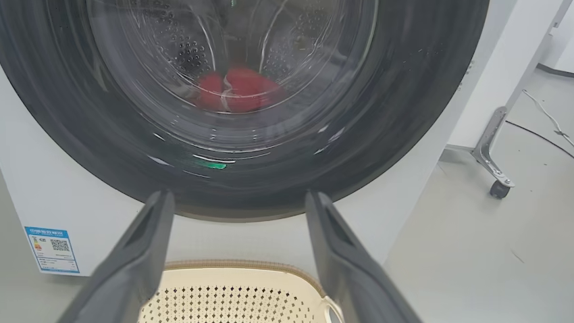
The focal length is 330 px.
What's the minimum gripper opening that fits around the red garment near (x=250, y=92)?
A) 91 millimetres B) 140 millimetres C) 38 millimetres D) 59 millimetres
D) 59 millimetres

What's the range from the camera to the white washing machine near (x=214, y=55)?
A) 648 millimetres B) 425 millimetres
B) 425 millimetres

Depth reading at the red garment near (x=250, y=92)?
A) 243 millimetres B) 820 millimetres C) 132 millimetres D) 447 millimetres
D) 447 millimetres

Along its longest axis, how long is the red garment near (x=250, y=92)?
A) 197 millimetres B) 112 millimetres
B) 112 millimetres

